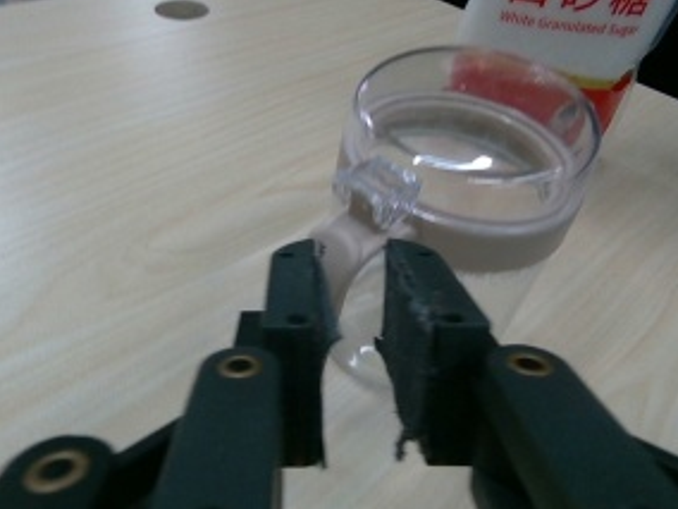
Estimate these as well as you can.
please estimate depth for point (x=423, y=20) approximately 21.1 inches
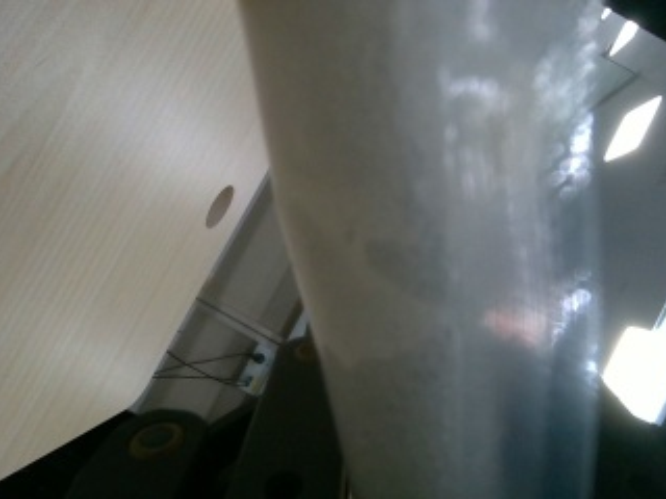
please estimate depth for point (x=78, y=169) approximately 9.8 inches
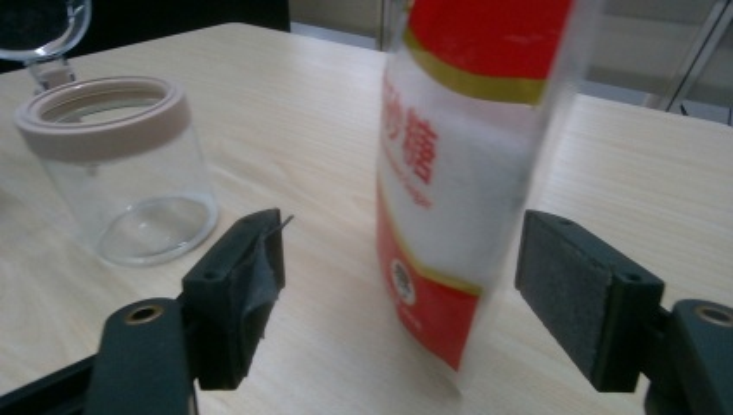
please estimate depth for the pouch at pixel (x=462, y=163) approximately 4.6 inches
